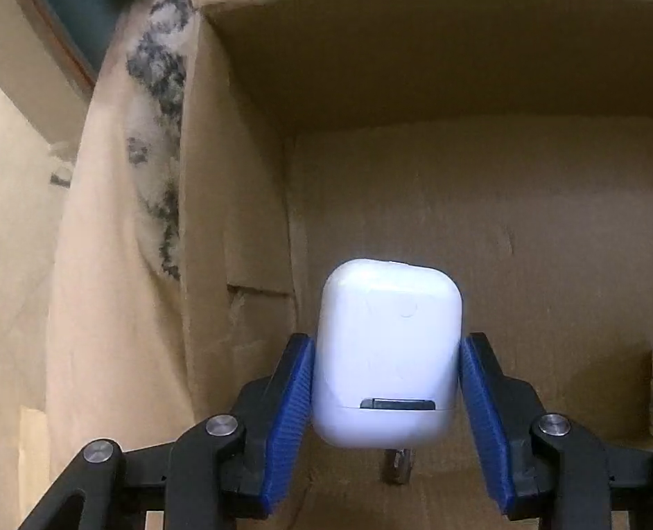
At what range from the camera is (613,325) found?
0.176 m

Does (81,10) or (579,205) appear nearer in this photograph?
(579,205)

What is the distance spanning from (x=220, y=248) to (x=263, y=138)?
66 millimetres

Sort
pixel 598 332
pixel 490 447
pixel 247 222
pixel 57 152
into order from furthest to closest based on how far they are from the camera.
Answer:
pixel 57 152 > pixel 598 332 > pixel 247 222 > pixel 490 447

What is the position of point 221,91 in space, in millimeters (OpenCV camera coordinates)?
(-35, -55, 127)

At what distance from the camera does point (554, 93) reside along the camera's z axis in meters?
0.164

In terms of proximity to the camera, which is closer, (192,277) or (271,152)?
(192,277)

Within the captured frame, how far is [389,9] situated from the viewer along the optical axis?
4.44 inches

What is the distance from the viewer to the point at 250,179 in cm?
15.3

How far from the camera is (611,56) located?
0.420ft

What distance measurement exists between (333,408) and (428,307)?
3.7 centimetres

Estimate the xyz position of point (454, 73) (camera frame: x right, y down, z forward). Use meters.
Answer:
(0.050, -0.076, 0.153)

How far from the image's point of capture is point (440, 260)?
0.194 meters

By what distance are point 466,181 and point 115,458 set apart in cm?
18.3

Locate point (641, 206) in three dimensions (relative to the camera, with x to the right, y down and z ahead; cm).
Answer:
(16.4, -2.8, 17.8)

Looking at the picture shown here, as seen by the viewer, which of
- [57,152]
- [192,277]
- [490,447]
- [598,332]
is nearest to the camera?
[490,447]

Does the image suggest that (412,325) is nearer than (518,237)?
Yes

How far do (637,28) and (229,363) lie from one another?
7.13 inches

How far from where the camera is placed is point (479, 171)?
0.638ft

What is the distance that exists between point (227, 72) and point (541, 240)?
158 mm

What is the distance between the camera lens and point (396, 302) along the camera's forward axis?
0.112 meters

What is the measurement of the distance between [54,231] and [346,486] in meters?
1.018

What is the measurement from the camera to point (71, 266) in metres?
0.273
